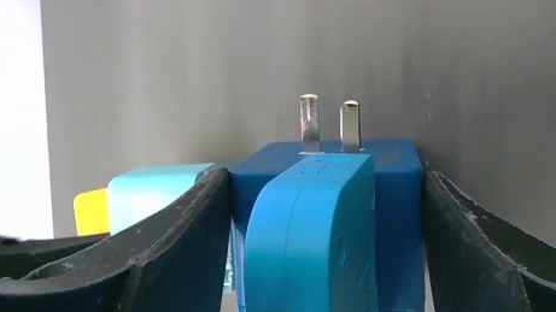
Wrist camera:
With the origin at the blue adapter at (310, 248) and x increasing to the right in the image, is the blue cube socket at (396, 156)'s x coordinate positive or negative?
positive
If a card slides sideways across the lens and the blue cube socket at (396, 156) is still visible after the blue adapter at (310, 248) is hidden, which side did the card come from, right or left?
left
